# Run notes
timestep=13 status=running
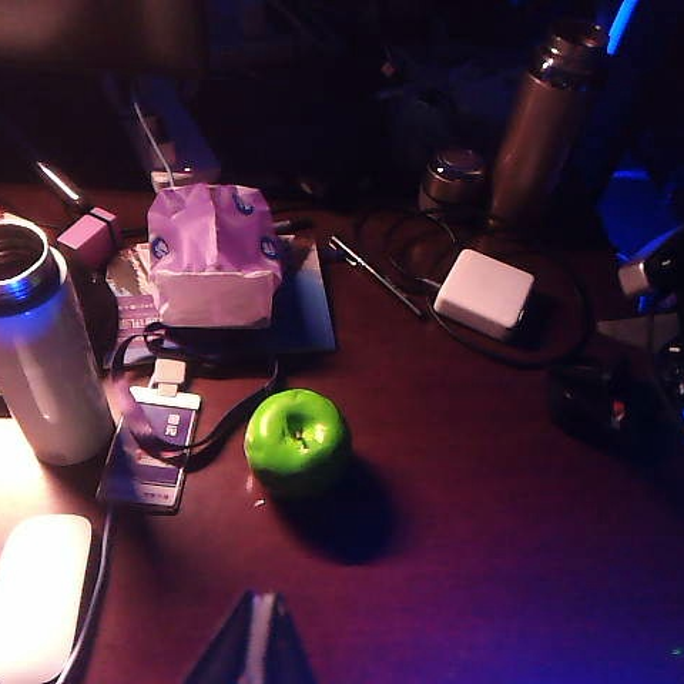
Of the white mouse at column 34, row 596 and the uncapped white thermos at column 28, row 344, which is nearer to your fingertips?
the uncapped white thermos
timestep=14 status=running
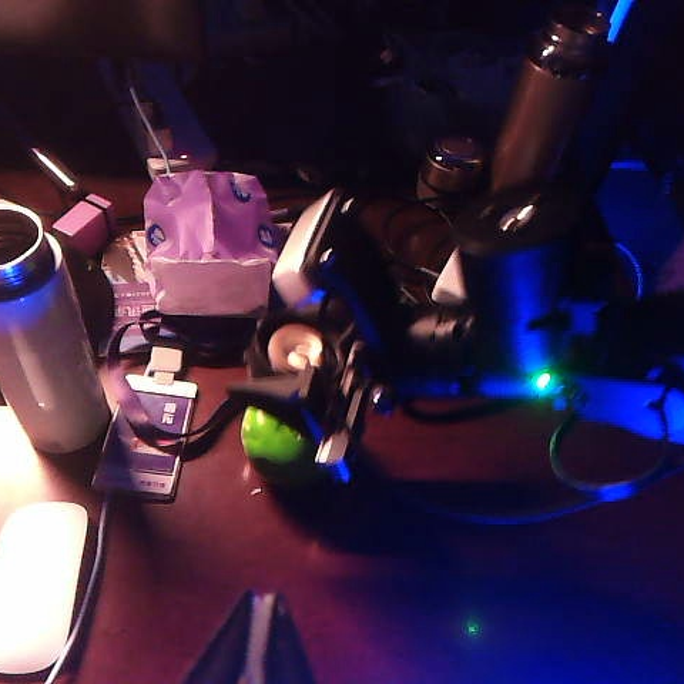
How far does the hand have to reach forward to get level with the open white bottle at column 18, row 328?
28.0 centimetres
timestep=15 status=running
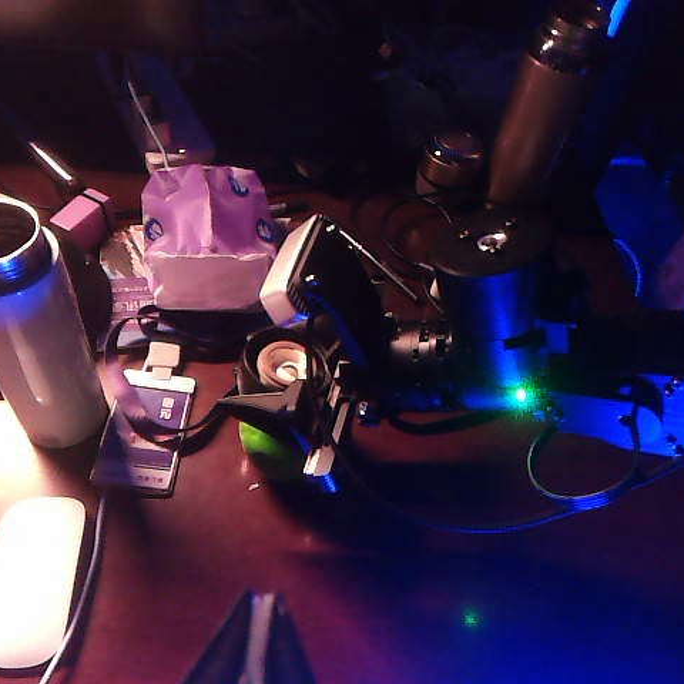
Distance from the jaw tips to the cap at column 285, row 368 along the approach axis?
31.0 centimetres
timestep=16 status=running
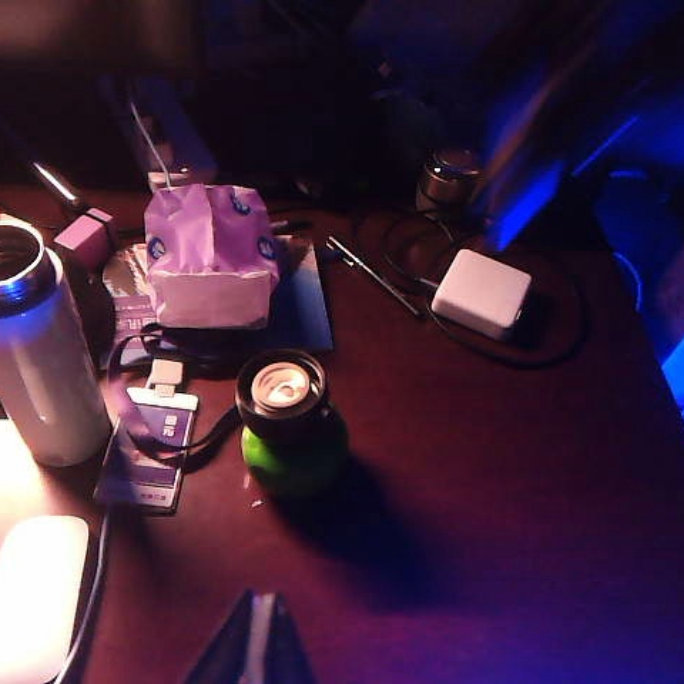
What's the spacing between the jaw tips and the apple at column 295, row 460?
36.5 centimetres
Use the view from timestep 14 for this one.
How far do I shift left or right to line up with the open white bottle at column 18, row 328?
17.7 centimetres left
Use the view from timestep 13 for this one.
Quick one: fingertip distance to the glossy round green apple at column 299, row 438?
37.8 centimetres
